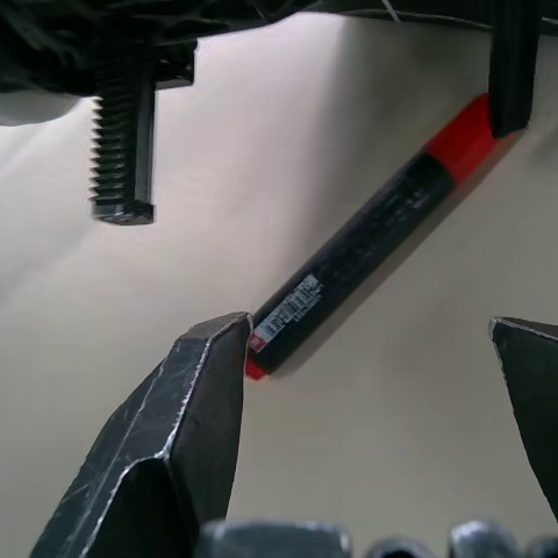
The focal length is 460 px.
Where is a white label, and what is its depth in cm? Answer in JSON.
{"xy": [300, 301], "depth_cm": 15.3}
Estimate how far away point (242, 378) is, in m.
0.094
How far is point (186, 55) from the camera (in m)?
0.120
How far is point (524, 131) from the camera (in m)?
0.147
